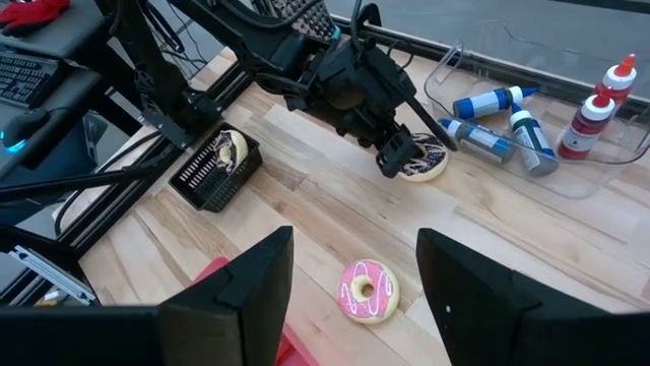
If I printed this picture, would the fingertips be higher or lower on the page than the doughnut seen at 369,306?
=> higher
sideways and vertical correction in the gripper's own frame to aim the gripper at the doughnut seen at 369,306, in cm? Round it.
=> right by 4 cm, down by 24 cm
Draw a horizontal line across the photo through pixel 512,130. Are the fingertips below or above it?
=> below
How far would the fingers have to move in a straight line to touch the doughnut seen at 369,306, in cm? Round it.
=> 34 cm
